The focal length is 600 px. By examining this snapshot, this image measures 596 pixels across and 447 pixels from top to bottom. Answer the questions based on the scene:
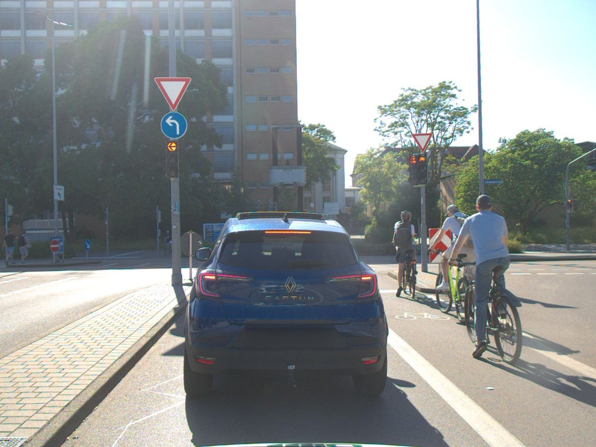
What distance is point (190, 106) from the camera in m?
54.0

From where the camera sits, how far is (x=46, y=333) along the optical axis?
807cm

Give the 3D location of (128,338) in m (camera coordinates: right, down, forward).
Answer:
(-2.07, 1.34, 7.29)

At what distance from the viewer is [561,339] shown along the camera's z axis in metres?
8.17

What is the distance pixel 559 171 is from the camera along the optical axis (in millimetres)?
41777

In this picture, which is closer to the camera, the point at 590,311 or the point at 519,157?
the point at 590,311

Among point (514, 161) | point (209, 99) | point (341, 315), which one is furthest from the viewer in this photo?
point (209, 99)

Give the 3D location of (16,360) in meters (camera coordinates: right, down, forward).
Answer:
(-2.90, 1.34, 6.13)

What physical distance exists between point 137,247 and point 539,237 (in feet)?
105

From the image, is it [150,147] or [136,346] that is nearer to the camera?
[136,346]

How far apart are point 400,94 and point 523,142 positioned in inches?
961

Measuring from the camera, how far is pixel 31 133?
49450 mm

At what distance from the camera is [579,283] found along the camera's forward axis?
14751mm

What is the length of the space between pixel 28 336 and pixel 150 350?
6.97ft

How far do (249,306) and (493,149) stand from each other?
4491 cm

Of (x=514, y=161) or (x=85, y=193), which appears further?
(x=85, y=193)

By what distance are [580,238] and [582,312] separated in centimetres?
3786

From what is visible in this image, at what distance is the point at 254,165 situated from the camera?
79.4 meters

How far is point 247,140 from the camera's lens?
79339 millimetres

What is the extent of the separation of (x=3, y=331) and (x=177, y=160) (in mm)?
45653

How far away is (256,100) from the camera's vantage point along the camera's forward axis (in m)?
79.5

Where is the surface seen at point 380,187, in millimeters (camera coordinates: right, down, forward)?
(10555, -4341, 76977)

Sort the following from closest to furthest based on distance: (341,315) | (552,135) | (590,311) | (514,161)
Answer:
(341,315) → (590,311) → (514,161) → (552,135)
